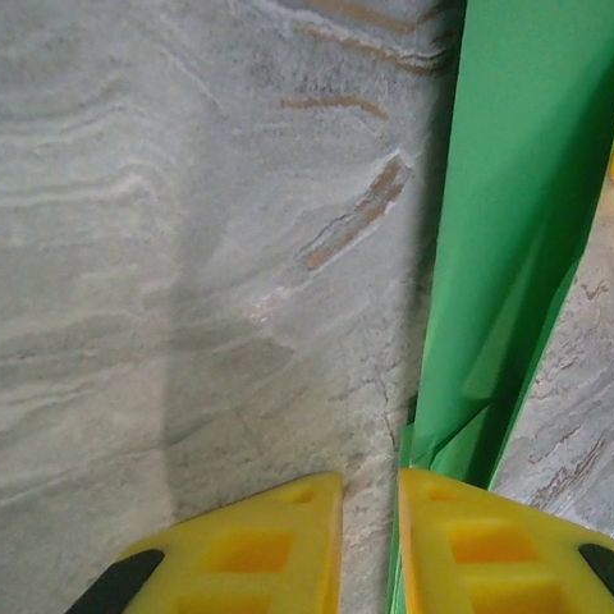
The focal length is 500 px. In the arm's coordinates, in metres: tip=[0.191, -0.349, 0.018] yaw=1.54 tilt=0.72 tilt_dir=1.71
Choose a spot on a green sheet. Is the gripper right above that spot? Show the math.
Green sheet: pixel (554, 70)
Where the gripper would land: (352, 485)
Error right in the image ≈ 0.048 m
Error up in the image ≈ 0.075 m
Image right, in the arm's axes = (cos(yaw), sin(yaw)) = (cos(1.54), sin(1.54)) = (0.031, 1.000)
Image up, in the arm's axes = (-sin(yaw), cos(yaw)) = (-1.000, 0.031)
Move = error right · image right + error up · image up = 0.048 · (0.031, 1.000) + 0.075 · (-1.000, 0.031) = (-0.074, 0.050) m
Goal = tip + move = (0.191, -0.349) + (-0.074, 0.050) = (0.117, -0.299) m
Distance to move = √((-0.074)² + 0.050²) = 0.089 m
Lined up (within 0.02 m)? 0.089 ≥ 0.02, so no
